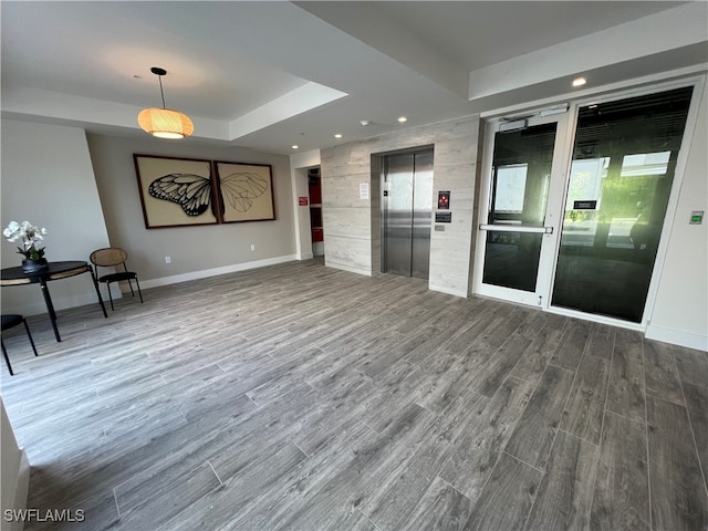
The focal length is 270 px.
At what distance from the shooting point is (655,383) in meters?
2.19

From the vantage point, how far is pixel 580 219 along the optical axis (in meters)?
3.20

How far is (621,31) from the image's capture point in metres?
2.23

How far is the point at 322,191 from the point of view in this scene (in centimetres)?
579

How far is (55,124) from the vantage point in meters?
3.66

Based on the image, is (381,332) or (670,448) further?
(381,332)

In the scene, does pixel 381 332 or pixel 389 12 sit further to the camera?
pixel 381 332

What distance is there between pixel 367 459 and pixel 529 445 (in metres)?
1.02

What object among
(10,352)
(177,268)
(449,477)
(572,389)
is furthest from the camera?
(177,268)

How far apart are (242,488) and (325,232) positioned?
4.96 meters

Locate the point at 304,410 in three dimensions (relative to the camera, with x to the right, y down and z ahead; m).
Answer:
(-0.36, 1.08, 1.99)

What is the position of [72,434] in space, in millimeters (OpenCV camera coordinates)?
(-1920, 1151, 1831)

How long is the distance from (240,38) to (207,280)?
4565mm

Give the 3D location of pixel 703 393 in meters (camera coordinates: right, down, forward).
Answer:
(2.69, 0.98, 2.07)

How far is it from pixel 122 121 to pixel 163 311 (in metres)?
2.78

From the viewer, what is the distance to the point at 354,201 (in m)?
5.26

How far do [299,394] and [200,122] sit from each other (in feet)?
15.5

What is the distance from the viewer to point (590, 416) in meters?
1.88

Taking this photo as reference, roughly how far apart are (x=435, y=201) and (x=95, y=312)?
17.4ft

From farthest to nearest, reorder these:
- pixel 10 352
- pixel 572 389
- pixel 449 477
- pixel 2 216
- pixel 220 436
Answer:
pixel 2 216 > pixel 10 352 > pixel 572 389 > pixel 220 436 > pixel 449 477

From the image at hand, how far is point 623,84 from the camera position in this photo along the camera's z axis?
8.69 ft

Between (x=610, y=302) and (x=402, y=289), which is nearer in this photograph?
(x=610, y=302)

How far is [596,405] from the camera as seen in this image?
1977 millimetres
